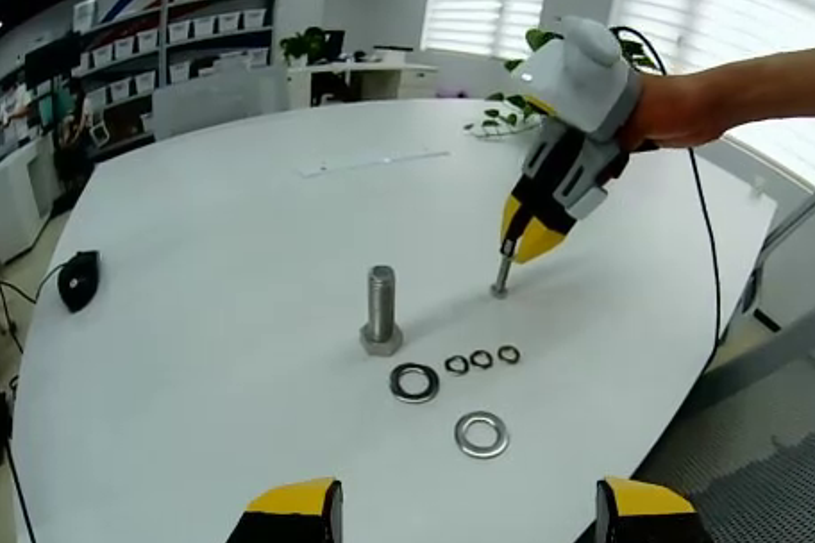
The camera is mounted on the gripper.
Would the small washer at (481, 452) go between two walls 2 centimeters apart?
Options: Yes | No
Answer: No
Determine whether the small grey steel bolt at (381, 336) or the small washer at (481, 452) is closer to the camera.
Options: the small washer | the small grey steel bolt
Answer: the small washer
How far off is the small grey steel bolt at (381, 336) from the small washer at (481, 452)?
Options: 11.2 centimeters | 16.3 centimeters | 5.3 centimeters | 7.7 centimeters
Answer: 11.2 centimeters
